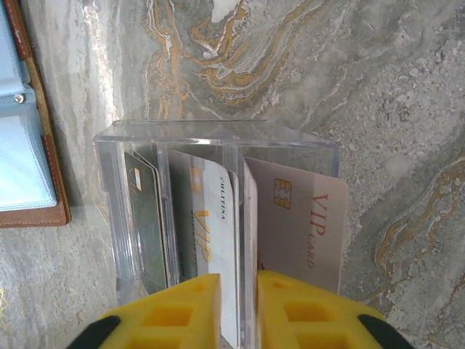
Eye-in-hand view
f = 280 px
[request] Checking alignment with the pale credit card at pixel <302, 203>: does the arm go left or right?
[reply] right
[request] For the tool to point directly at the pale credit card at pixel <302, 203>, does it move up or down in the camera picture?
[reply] up
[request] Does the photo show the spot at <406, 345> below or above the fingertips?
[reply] below
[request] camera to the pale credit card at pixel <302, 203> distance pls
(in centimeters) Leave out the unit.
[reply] 10.7
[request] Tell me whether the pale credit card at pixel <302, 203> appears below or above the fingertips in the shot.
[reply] above
